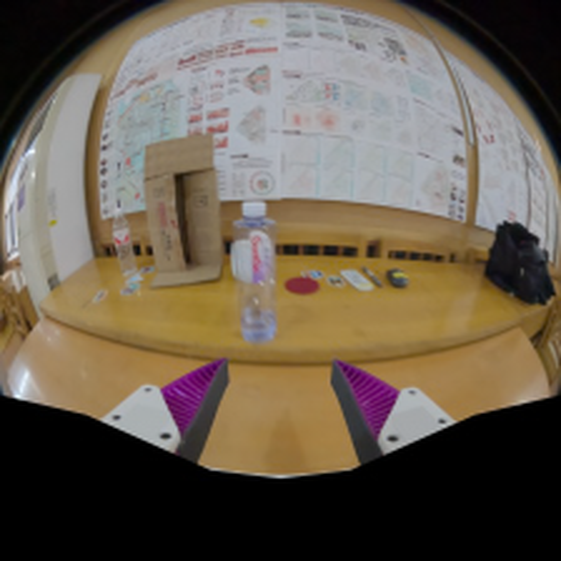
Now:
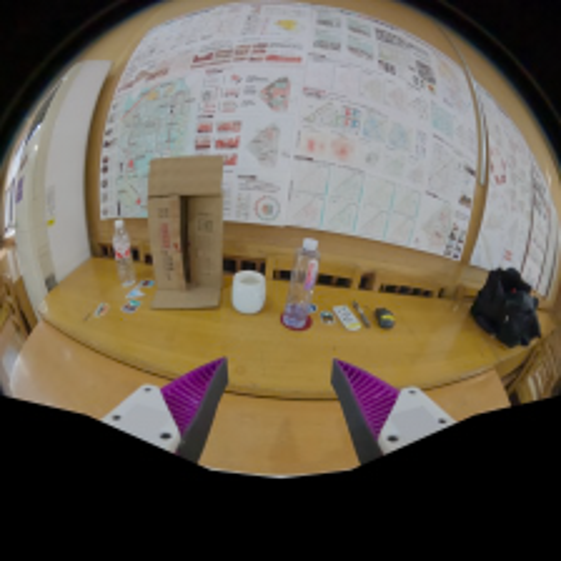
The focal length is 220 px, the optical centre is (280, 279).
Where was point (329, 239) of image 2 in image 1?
[328, 208]
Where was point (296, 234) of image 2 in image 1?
[295, 206]
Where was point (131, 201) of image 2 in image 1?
[130, 197]
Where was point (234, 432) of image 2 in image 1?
[234, 404]
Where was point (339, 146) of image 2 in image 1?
[324, 117]
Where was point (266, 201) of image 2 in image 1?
[261, 176]
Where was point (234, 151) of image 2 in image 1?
[224, 134]
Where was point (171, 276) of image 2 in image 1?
[170, 256]
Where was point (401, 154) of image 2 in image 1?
[386, 118]
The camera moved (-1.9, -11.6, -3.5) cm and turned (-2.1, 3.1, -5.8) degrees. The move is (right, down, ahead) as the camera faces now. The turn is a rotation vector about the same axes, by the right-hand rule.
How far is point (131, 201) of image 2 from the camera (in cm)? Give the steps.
In image 1: (130, 197)
Lens distortion: too large to triangulate
Depth ≈ 69.0 cm
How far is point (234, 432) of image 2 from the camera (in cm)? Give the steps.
In image 1: (234, 404)
Lens distortion: too large to triangulate
Depth ≈ 34.1 cm
